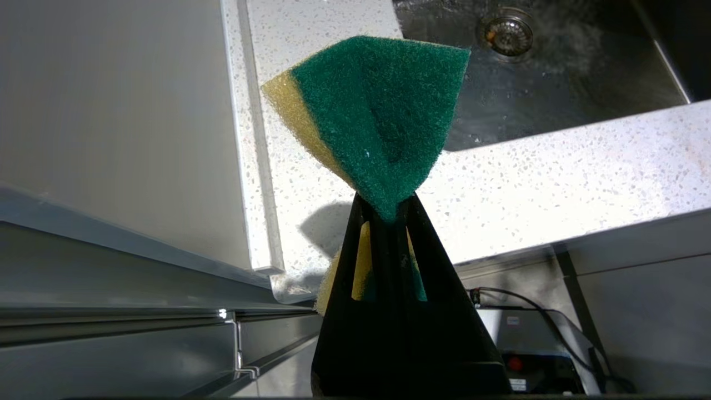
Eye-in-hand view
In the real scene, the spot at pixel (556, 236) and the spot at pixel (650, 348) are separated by 791 millimeters, point to point.
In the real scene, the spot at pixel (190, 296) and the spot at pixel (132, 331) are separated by 40 millimeters, point to point.
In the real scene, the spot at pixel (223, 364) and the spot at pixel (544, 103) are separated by 623 millimeters, point to point.
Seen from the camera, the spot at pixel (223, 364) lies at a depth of 288 millimeters.
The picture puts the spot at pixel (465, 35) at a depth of 674 millimeters.
